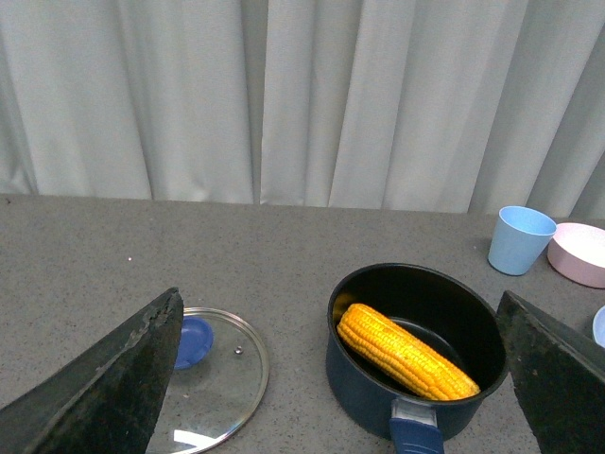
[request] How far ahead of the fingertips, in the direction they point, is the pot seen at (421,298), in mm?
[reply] 263 mm
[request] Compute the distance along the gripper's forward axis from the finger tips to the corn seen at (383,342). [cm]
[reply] 18.4 cm
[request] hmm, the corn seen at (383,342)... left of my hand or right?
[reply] right
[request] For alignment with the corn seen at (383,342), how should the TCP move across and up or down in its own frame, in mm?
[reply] right: 69 mm / down: 208 mm
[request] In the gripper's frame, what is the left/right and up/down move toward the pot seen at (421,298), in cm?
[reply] right: 13.0 cm / down: 21.9 cm
